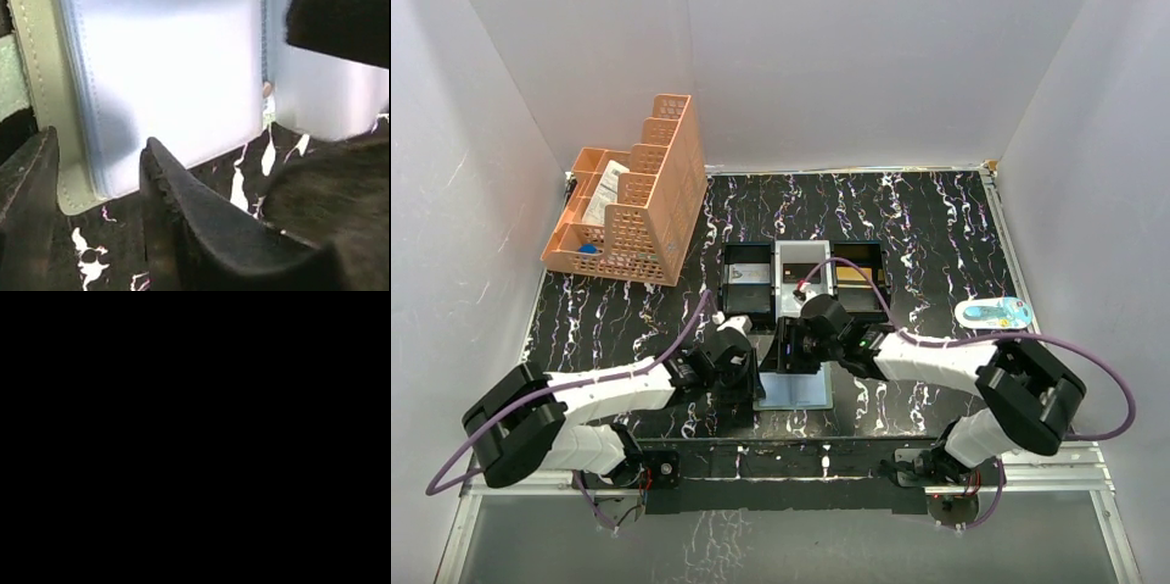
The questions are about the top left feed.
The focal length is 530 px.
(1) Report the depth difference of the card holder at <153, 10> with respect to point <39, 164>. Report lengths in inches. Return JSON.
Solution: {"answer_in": 1.0}
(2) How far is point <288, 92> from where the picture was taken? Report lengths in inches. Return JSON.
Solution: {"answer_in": 7.4}
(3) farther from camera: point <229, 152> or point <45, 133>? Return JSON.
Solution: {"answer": "point <229, 152>"}
